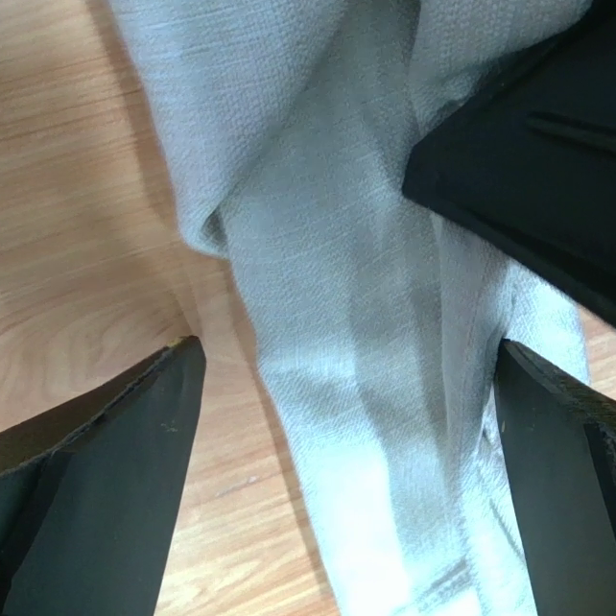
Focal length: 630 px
Looking down the gripper's axis, the fingertips are behind the cloth @ (319, 34) by 28 millimeters.
Measured sideways from the fingers, the position of the cloth @ (319, 34) is 6 millimeters left.
